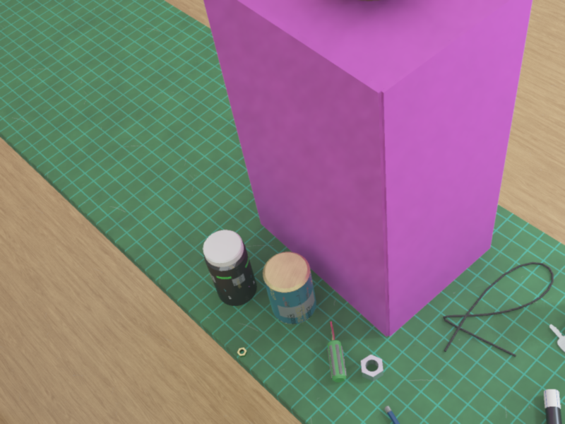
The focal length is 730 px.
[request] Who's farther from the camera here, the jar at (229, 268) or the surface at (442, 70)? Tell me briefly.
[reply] I think the jar at (229, 268).
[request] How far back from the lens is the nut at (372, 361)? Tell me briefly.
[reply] Approximately 112.3 cm.
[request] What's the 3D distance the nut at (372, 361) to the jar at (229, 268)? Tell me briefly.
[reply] About 26.4 cm, straight-line.
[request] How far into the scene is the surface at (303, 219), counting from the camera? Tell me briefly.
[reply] That's 113.6 cm.
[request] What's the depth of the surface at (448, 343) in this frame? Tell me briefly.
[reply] That's 113.3 cm.
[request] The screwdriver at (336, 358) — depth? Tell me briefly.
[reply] Approximately 112.1 cm.
